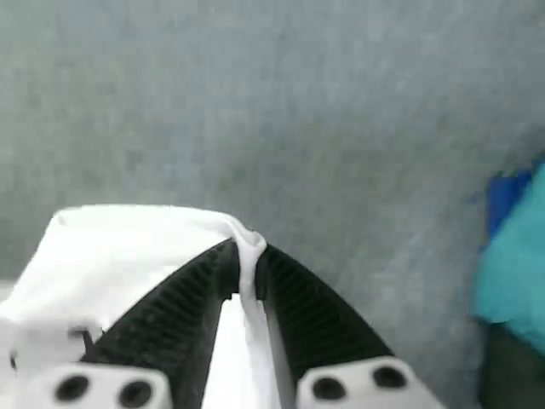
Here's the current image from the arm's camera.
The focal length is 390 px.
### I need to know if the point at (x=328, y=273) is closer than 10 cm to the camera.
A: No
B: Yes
A

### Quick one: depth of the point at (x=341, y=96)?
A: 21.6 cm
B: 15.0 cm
A

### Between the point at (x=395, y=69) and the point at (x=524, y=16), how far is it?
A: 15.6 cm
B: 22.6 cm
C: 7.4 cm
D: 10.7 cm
C

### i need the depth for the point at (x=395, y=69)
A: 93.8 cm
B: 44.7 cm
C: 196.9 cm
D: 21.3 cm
D

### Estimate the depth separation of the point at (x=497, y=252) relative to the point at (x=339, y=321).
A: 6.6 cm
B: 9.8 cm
B

